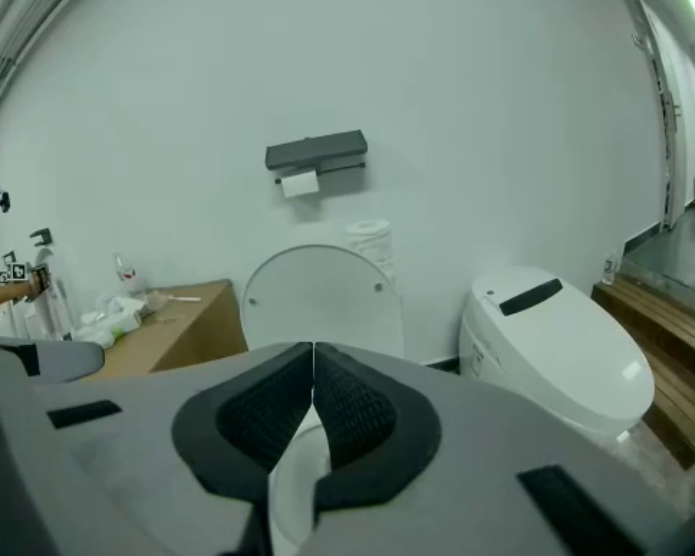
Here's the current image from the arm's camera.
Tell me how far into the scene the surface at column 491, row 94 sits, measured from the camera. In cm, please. 52.8cm
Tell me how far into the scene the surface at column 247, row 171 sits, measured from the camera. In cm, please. 59.3cm
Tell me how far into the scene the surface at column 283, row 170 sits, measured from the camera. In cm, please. 59.5cm
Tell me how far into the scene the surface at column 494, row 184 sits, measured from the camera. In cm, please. 67.5cm
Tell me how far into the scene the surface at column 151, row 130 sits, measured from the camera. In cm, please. 47.2cm
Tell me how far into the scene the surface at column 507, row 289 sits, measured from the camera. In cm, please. 67.2cm
